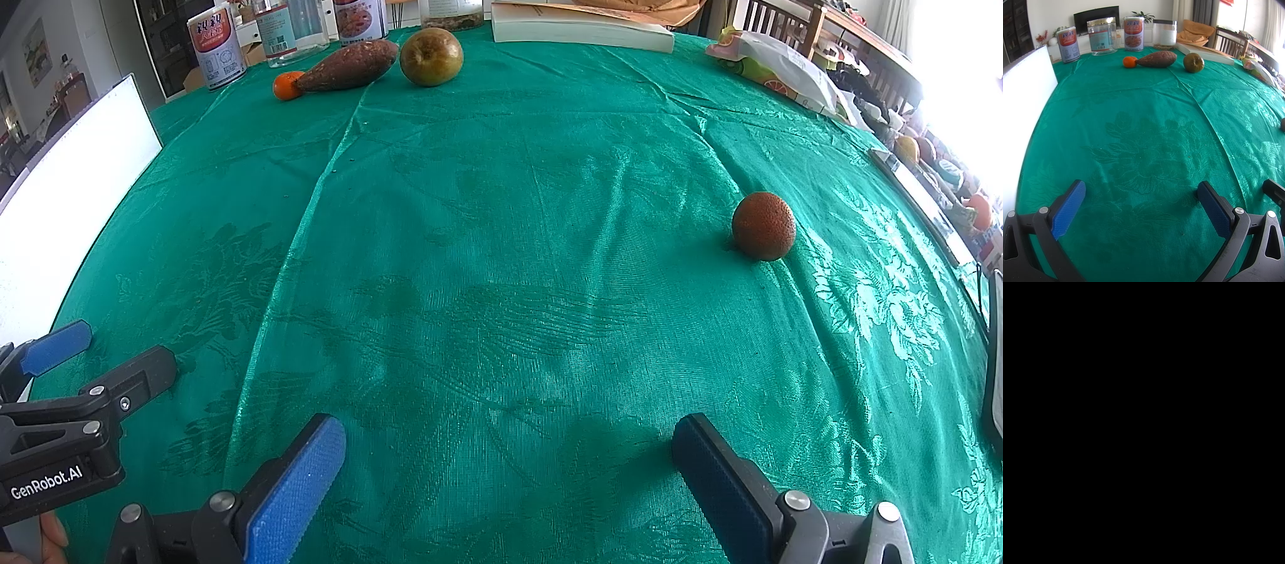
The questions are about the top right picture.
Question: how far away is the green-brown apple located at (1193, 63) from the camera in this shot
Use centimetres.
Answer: 23.9

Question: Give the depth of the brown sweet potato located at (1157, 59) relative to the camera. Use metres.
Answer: 0.247

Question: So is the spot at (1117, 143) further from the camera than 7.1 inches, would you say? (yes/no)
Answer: no

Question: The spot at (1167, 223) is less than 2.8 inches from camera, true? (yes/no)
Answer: no

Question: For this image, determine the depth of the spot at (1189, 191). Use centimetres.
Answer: 11.1

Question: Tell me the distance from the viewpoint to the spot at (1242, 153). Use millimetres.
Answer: 137

